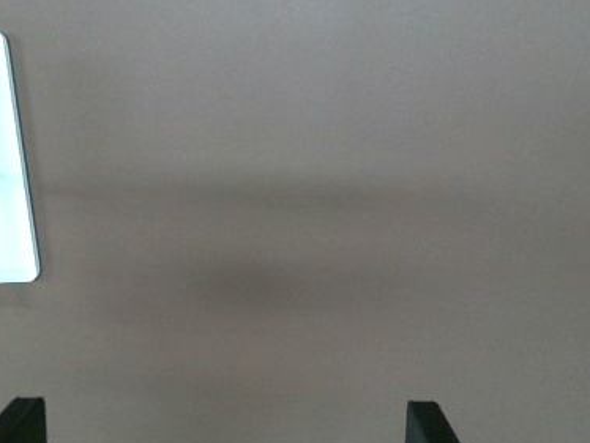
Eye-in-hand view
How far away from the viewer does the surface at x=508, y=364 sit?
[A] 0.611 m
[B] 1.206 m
A
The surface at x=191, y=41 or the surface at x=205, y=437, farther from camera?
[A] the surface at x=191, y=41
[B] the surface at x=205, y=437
B
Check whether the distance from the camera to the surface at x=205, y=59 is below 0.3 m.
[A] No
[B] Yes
A
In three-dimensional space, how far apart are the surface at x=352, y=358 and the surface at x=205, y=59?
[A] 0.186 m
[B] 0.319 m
B
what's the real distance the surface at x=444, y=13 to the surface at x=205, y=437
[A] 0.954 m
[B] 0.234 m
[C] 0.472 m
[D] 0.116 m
C
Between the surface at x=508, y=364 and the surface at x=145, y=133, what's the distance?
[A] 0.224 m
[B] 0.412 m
B
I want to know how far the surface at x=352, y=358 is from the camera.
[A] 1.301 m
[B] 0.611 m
B
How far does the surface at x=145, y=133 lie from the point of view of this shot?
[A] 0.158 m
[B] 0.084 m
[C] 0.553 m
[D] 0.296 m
C
